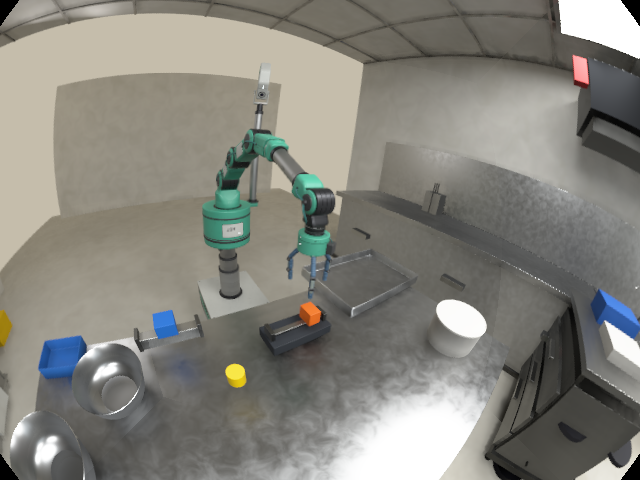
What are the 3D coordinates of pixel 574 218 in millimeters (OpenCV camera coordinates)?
(2642, -223, 1345)

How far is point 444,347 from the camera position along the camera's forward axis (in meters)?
0.817

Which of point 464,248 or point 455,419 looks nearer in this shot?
point 455,419

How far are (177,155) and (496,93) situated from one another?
6.249m

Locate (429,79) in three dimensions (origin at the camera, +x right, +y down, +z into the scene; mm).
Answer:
(1514, -2219, 2418)

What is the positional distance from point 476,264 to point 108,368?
8.130ft

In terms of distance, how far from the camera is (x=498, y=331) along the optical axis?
5.121ft

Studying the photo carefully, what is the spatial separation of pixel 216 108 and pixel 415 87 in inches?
181.26

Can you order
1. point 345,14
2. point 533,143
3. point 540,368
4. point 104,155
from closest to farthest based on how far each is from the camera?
point 540,368 → point 533,143 → point 345,14 → point 104,155

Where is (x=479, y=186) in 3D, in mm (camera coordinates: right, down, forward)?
(1889, -634, 2247)

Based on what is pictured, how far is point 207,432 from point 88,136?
245.78 inches

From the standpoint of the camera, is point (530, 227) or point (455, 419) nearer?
point (455, 419)

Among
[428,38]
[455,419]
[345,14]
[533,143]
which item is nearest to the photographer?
[455,419]

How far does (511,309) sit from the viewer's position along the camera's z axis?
146.3cm

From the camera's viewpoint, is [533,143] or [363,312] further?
[533,143]

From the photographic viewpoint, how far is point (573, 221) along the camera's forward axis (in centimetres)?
135.9

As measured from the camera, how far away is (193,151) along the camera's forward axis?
15.934 feet

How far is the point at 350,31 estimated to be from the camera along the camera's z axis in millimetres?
2137

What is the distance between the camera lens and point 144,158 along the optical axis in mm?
4137

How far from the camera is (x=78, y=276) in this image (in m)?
1.772

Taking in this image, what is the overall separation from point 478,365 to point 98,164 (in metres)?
6.792

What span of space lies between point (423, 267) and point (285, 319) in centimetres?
177.3

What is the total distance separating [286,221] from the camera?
4.451 metres
